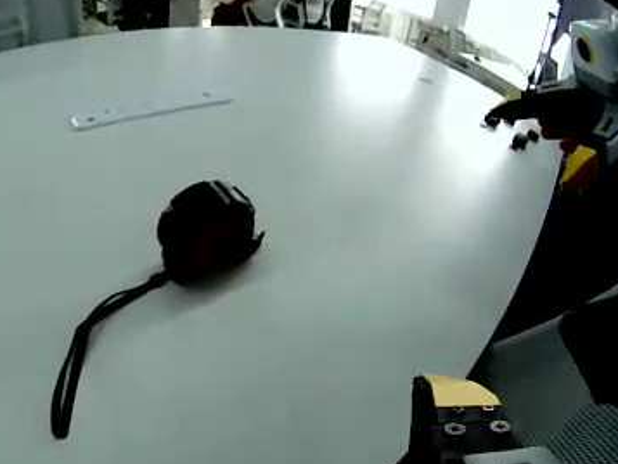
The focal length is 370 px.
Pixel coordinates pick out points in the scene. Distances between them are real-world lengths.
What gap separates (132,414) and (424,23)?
5.571m

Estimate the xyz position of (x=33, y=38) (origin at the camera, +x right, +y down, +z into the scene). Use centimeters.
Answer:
(-78.2, -58.2, 74.9)

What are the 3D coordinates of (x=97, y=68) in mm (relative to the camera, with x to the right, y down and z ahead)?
(-433, -352, 630)

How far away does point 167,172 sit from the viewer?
42.3 cm

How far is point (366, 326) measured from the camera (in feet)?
1.118

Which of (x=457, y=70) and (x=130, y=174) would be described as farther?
(x=457, y=70)

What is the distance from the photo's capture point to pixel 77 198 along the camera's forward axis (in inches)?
13.63

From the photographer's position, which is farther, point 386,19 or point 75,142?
point 386,19

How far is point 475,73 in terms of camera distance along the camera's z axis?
2.777 metres

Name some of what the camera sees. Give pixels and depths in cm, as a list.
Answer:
- tape measure [208,231]: 29.3 cm
- white table [371,165]: 58.1 cm

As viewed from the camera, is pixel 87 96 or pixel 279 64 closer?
pixel 87 96

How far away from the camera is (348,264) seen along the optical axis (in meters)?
0.395

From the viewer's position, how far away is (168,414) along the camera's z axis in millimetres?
226

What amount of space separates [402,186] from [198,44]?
0.701 m

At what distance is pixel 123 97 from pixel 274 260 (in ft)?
1.390

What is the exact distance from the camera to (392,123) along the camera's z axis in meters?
0.750

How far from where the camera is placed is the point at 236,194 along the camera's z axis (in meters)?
0.299

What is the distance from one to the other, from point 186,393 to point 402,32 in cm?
558.7
